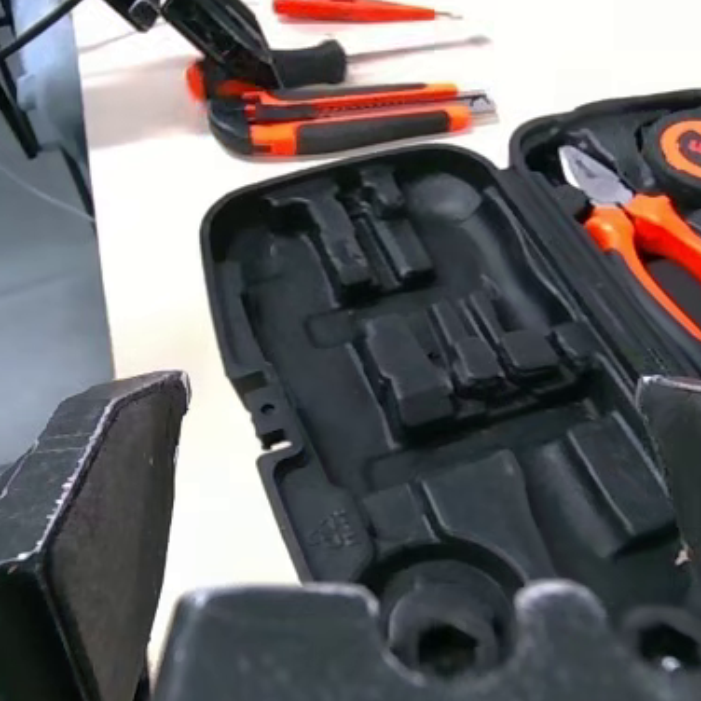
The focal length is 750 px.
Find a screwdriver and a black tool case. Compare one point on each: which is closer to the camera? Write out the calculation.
Screwdriver: at (293, 4), depth ≈ 45.2 cm
Black tool case: at (439, 351), depth ≈ 28.4 cm
Compare the depths: 28.4 < 45.2
Closer to the camera: black tool case
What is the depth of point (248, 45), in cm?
37.9
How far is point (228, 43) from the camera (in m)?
0.376
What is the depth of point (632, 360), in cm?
26.7
